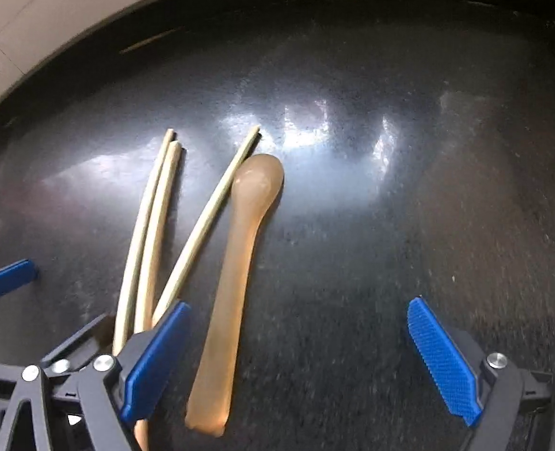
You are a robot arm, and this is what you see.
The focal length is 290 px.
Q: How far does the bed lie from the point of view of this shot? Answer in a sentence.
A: I can't spot any bed.
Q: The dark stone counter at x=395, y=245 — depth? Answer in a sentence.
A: The estimated depth of the dark stone counter at x=395, y=245 from the camera is 13.7 cm.
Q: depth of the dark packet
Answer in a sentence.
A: I can't answer that: there isn't a dark packet in the photo.
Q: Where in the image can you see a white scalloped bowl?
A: I can't answer that: there isn't a white scalloped bowl in the photo.
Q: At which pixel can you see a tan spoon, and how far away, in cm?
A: x=228, y=292, 14.1 cm
